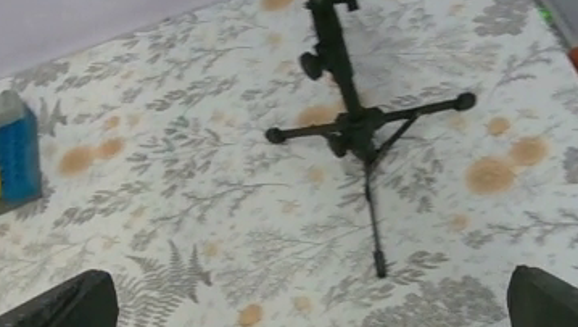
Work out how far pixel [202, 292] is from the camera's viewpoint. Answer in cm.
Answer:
roughly 60.3 centimeters
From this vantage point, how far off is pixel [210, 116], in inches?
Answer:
roughly 28.9 inches
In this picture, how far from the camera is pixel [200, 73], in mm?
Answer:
roughly 779 millimeters
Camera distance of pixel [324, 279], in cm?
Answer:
roughly 57.6 centimeters
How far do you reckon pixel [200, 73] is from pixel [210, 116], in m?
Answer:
roughly 0.070 meters
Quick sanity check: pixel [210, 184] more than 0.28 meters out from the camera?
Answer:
yes
